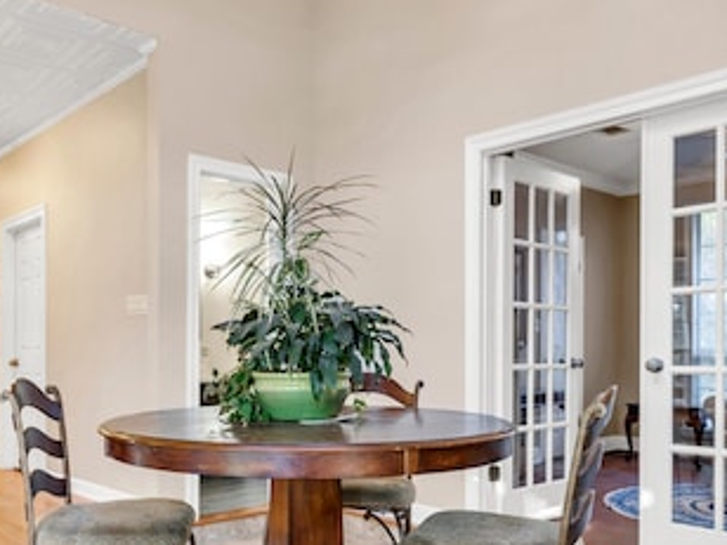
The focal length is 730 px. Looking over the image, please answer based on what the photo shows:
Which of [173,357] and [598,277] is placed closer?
[173,357]

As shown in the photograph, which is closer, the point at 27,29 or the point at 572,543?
the point at 572,543

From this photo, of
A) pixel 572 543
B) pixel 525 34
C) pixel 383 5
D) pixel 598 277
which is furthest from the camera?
pixel 598 277

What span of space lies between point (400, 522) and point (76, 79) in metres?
3.47

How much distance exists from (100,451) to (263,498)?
3.69ft

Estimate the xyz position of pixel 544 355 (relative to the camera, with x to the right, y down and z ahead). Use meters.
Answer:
(1.01, 0.49, 4.25)

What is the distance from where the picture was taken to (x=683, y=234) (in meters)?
3.34

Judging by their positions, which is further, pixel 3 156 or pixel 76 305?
pixel 3 156

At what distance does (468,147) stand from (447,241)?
50 cm

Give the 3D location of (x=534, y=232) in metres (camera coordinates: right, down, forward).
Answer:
(0.94, -0.21, 4.27)

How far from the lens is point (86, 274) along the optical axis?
4799 mm

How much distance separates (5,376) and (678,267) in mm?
5015

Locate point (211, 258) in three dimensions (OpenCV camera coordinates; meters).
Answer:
(-1.30, -0.10, 6.18)

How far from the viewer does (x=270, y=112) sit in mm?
4641

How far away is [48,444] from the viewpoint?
6.60 ft

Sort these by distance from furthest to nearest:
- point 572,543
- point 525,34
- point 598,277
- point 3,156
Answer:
point 598,277 → point 3,156 → point 525,34 → point 572,543

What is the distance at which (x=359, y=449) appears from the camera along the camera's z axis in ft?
5.20

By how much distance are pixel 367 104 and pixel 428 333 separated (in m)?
1.46

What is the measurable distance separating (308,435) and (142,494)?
2.81 meters

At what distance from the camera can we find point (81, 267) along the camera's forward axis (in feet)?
15.9

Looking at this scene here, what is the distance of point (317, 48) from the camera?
4.94 meters

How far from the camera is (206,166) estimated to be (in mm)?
4249

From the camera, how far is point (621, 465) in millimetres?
6311
